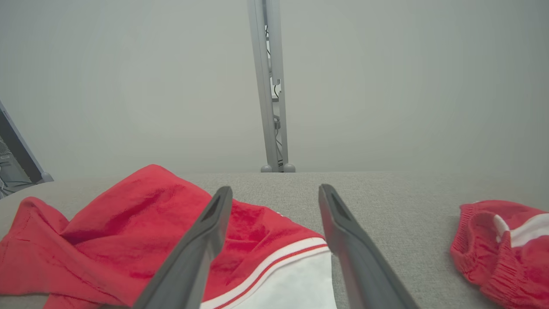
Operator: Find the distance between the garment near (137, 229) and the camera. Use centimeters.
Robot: 21.3
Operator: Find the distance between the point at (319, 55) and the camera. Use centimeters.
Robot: 54.8
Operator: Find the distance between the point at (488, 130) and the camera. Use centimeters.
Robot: 55.2
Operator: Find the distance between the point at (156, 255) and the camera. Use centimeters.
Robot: 19.5
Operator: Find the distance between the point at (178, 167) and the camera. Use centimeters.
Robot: 74.9
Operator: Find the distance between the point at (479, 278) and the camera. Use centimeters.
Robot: 17.5
